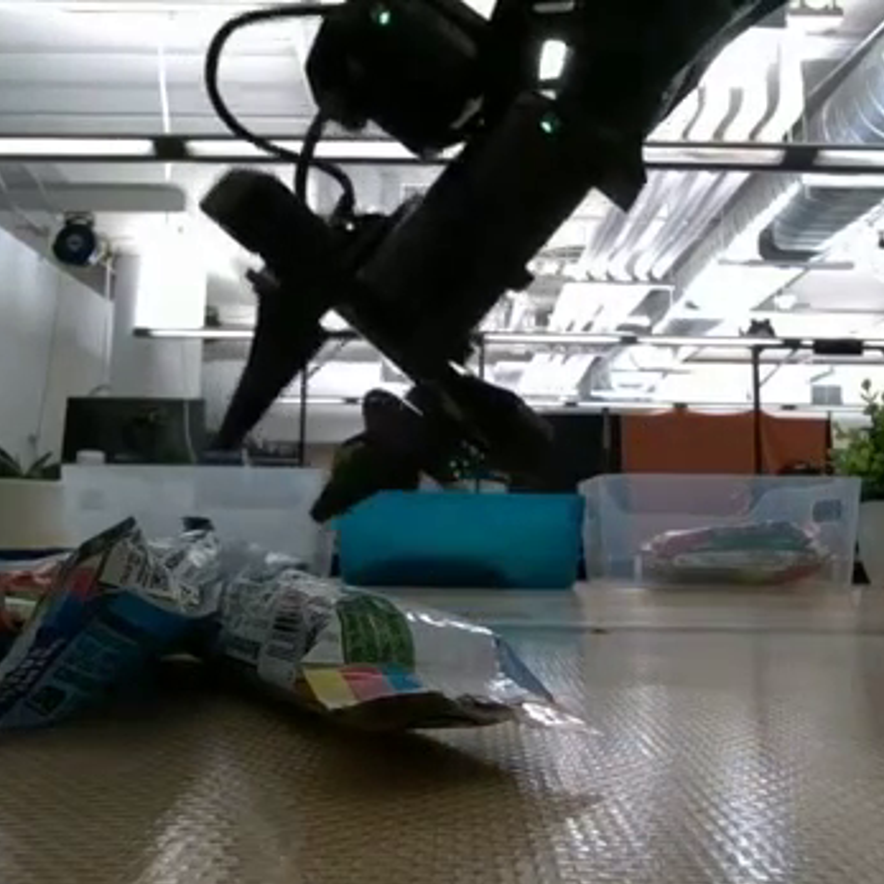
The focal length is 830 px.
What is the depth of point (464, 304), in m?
0.353
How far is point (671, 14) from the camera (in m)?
0.340
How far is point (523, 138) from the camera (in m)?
0.346
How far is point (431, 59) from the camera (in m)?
0.349
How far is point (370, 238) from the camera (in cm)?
37.7
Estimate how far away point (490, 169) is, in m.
0.347
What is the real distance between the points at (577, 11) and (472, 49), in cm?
4.5
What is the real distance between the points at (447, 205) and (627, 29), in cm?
10.2
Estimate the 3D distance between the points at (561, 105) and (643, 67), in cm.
3.7
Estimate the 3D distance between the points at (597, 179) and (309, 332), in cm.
14.9
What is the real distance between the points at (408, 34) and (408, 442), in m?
0.173
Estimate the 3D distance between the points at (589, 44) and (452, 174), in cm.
8.0
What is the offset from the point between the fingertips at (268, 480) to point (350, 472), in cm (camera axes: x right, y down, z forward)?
3.6, -0.3, 1.0
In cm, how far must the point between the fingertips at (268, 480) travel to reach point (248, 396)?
4.7
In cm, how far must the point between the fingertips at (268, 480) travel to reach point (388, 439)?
5.7
